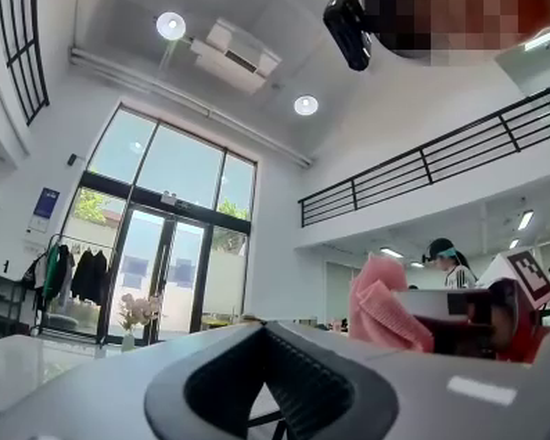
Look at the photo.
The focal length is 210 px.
Query: camera to pixel (211, 213) distance pls
Use meters. A rough figure will do. Format: JSON
Result: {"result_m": 4.2}
Query: Tell me the distance between the camera and pixel (207, 179). Use meters. A rough figure will do. Format: JSON
Result: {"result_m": 4.5}
Query: i need the depth for pixel (414, 211)
Use meters. A rough figure will do. Format: JSON
Result: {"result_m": 3.3}
Query: camera to pixel (126, 104) distance pls
Use meters. A rough figure will do. Format: JSON
Result: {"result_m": 3.5}
Query: Which object, pixel (119, 195) or pixel (367, 209), has more distance to the camera? Format: JSON
Result: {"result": "pixel (367, 209)"}
